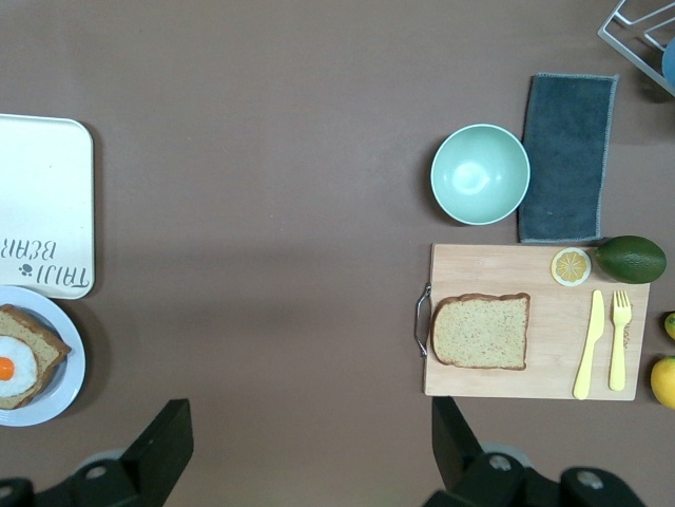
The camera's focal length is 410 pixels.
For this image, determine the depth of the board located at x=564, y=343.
It's roughly 621mm from the lens.
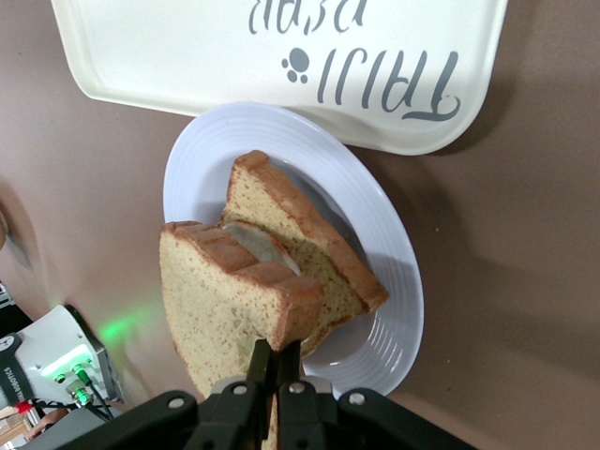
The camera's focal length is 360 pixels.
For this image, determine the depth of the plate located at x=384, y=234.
It's roughly 183mm from the lens.
